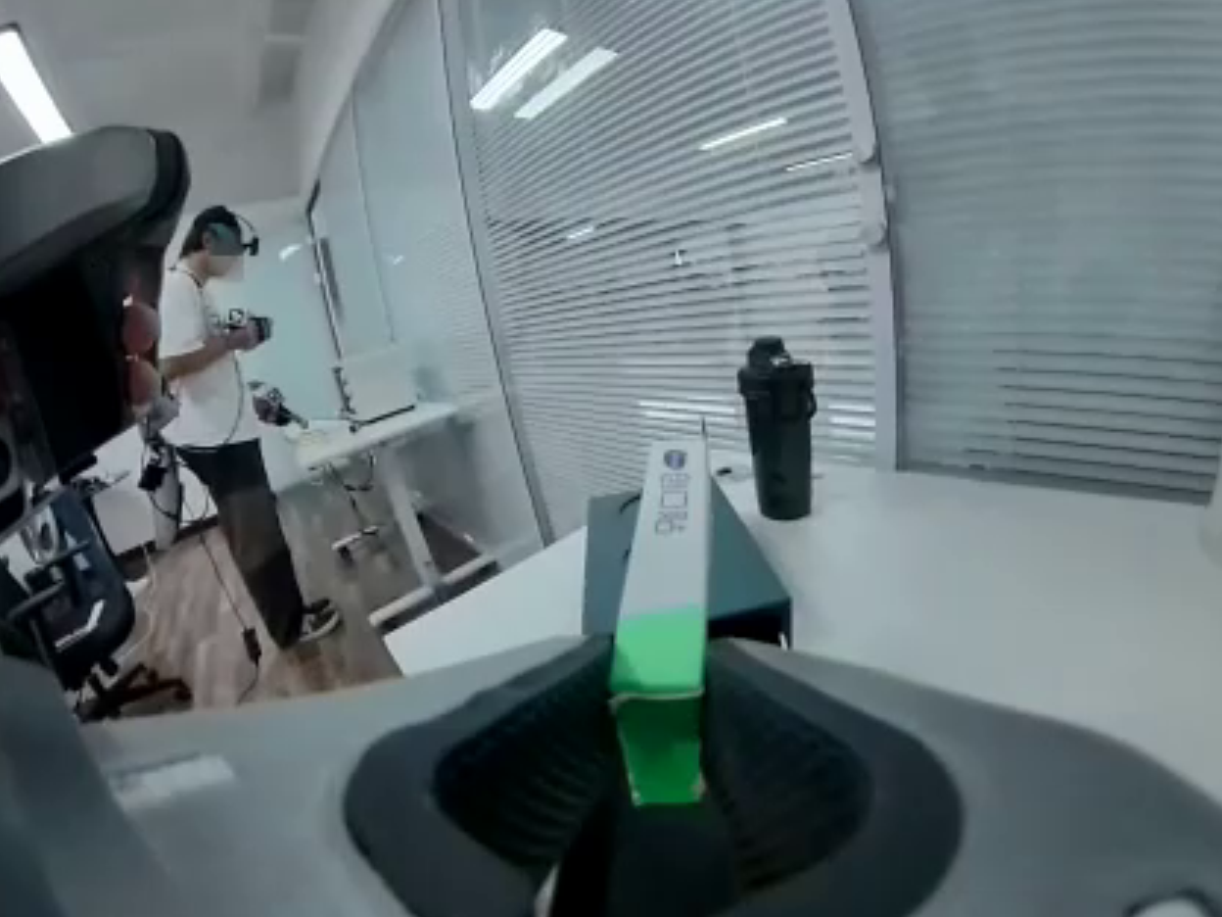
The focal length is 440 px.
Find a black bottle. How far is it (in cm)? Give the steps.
Pixel: (774, 433)
Endpoints: (771, 336), (788, 517)
Apparent size = √((788 - 771)² + (517 - 336)²) = 182 px
Actual size ≈ 21.8 cm
Distance from the camera = focal length · actual size / apparent size = 440 · 21.8 / 182 = 52.7 cm
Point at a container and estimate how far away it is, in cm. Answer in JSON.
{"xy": [750, 577], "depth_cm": 32.2}
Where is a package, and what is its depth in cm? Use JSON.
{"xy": [671, 559], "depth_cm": 12.3}
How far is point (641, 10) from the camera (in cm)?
62.5
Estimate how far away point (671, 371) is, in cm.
86.2
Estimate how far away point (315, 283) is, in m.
3.215
